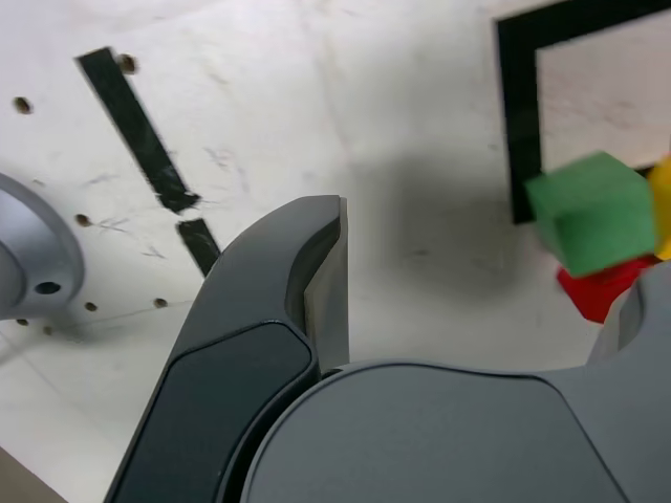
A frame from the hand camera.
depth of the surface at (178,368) 7 cm
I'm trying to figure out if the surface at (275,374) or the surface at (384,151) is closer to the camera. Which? the surface at (275,374)
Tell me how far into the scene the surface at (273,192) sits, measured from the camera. 23 cm
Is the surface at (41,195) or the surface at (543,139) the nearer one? the surface at (543,139)
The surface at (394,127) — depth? 20 cm
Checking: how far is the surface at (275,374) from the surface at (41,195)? 24 cm
